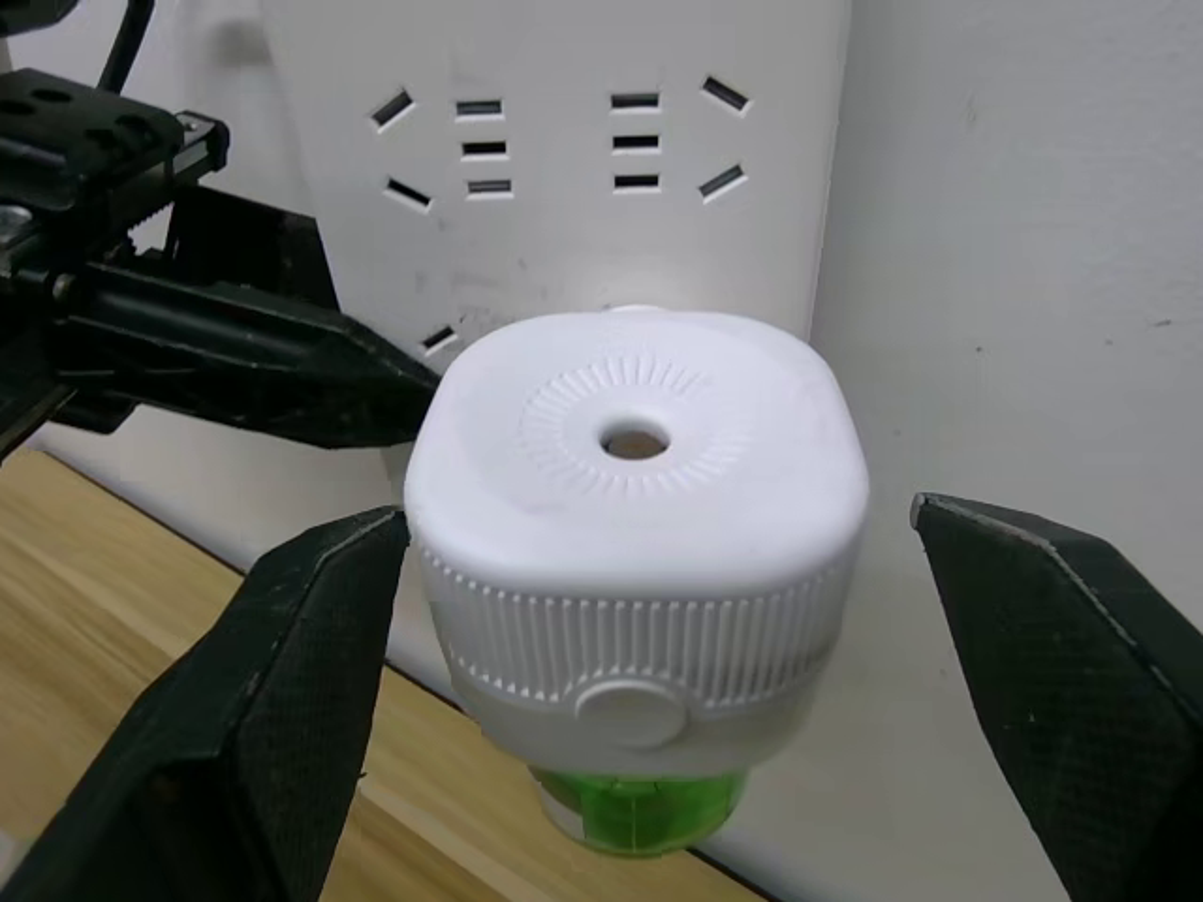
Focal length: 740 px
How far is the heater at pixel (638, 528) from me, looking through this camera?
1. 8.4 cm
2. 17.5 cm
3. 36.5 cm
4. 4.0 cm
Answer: 1
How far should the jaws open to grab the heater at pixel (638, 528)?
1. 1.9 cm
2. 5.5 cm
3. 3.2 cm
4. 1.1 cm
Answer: 2
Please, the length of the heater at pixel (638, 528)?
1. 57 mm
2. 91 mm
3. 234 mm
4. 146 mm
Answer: 2
